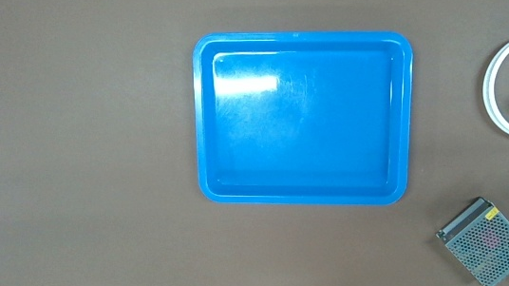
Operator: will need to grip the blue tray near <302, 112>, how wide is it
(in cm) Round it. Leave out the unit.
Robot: 34
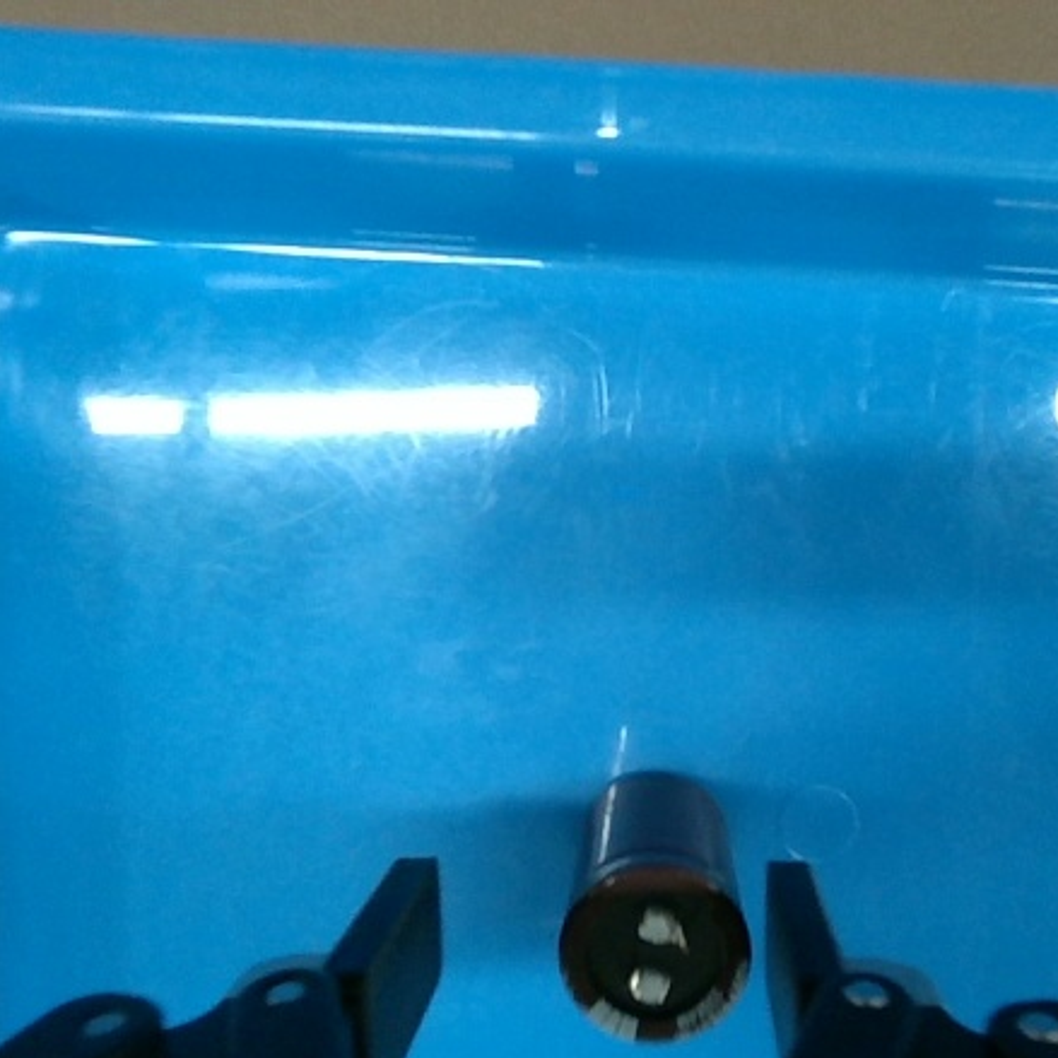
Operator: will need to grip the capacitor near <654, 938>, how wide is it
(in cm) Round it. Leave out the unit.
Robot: 3
